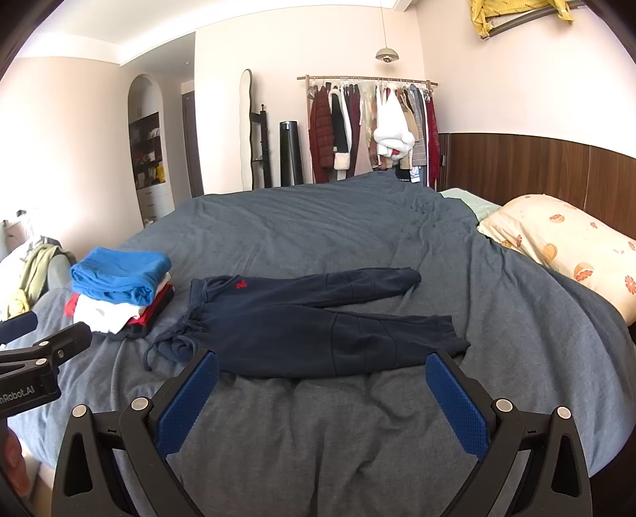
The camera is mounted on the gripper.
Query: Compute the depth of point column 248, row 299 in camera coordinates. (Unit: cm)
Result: approximately 47 centimetres
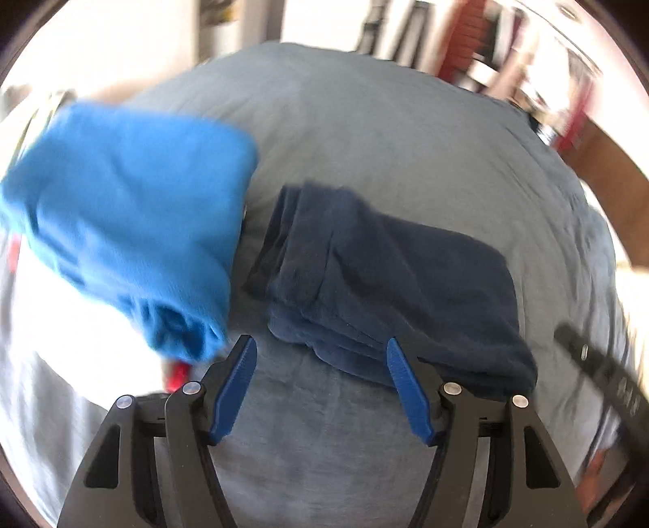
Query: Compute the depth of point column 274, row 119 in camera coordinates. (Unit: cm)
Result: approximately 36 centimetres
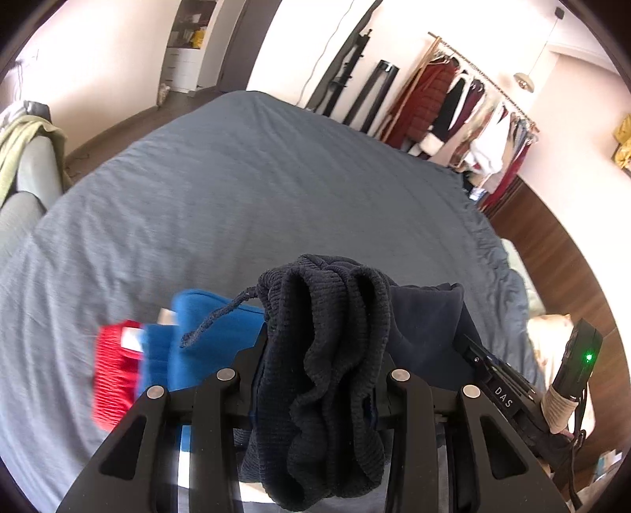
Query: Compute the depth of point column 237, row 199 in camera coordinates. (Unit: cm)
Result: approximately 51 centimetres
